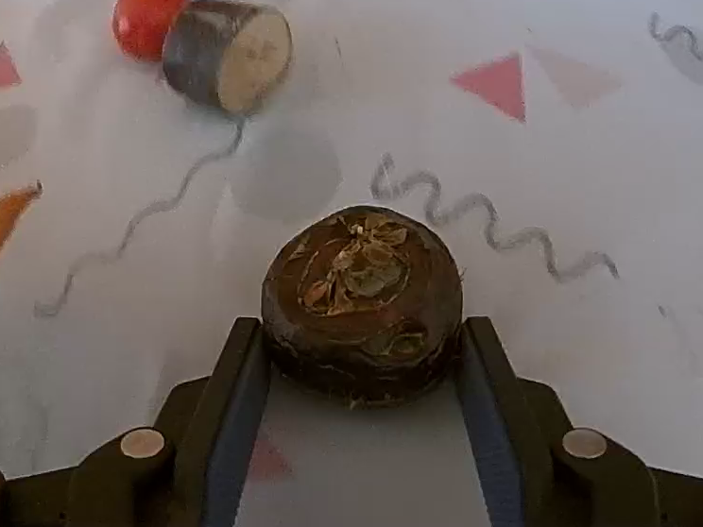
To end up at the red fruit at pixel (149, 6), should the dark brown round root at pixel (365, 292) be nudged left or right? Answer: Left
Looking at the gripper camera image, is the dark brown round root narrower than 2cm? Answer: Nope
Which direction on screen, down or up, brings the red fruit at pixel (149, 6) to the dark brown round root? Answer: Down
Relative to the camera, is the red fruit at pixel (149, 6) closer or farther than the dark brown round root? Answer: Farther
